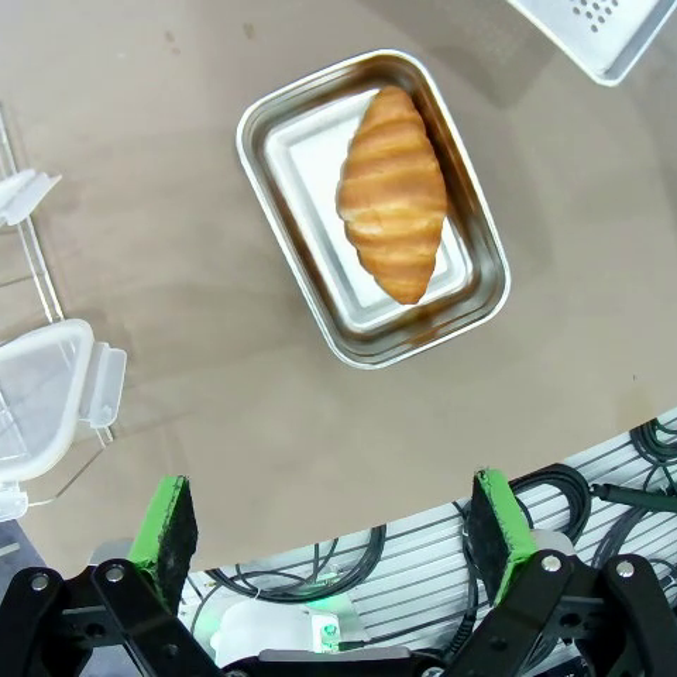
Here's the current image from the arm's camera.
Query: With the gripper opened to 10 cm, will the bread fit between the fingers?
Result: Yes.
